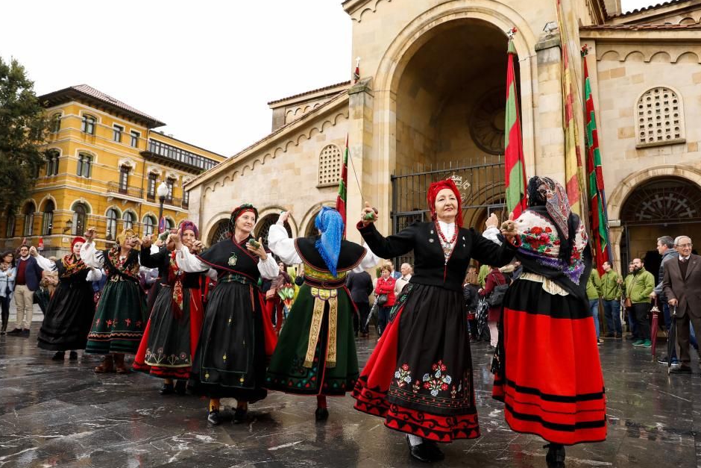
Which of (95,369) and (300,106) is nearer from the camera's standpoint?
(95,369)

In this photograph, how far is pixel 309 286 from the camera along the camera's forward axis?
4315mm

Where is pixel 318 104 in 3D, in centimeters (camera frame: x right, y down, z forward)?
(-144, -577, 2195)

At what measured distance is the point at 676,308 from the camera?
655 cm

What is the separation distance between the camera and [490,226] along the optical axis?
419cm

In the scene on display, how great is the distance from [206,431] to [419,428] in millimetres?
1697

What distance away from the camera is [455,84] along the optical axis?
642 inches

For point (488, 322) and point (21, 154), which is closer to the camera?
point (488, 322)

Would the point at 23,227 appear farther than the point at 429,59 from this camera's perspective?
Yes

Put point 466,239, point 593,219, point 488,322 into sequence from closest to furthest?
point 466,239 < point 488,322 < point 593,219

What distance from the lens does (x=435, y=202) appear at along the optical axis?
11.8ft

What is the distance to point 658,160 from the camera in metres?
11.9

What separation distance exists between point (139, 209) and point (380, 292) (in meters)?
33.5

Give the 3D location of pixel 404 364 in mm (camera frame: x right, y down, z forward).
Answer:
(347, 836, 3153)

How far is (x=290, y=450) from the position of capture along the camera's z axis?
324 centimetres

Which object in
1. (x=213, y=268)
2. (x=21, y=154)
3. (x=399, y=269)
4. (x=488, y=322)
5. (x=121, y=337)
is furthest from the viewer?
(x=21, y=154)

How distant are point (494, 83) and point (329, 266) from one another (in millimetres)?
13894

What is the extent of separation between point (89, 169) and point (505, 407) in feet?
130

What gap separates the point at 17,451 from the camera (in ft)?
10.6

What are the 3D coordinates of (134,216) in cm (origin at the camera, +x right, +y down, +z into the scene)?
(-1714, -142, 3939)

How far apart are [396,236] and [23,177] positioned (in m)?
36.4

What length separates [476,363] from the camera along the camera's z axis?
6912 millimetres

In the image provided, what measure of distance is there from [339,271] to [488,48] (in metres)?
12.5
